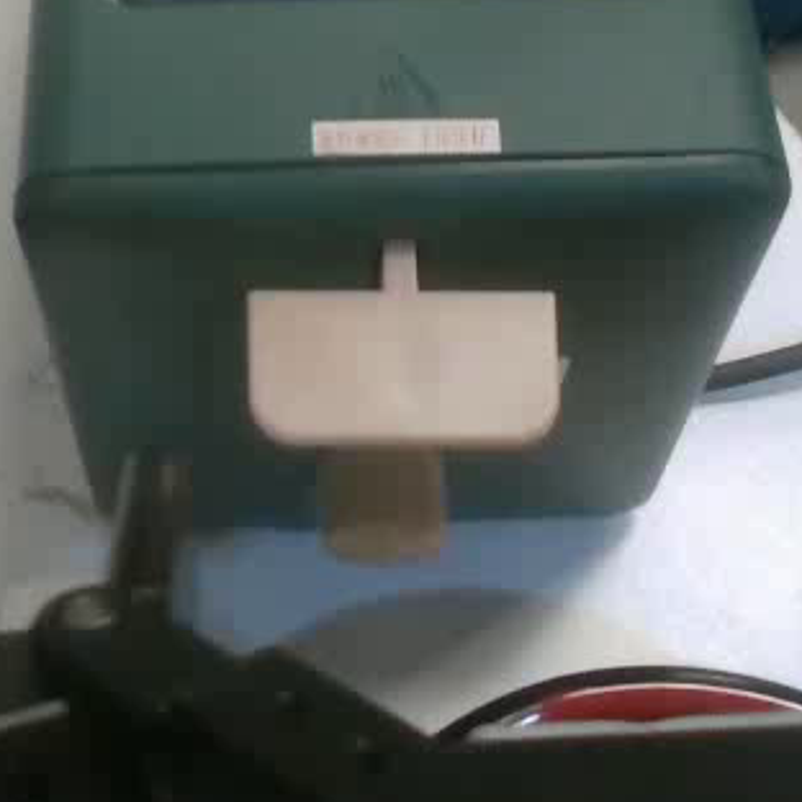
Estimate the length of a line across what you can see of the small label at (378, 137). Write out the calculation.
Actual size ≈ 3.0 cm
Edge pixels: (314, 139), (499, 136)
Size in the image = √((499 - 314)² + (139 - 136)²) = 185 px
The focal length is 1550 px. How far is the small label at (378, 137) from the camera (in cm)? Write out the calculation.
Depth = focal length × actual size / size in the image = 1550 × 3.0 / 185 = 25.1 cm
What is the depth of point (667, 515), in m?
0.384
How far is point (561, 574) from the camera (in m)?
0.377
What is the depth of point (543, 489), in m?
0.366
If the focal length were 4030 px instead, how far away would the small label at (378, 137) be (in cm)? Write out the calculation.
Depth = focal length × actual size / size in the image = 4030 × 3.0 / 185 = 65.4 cm
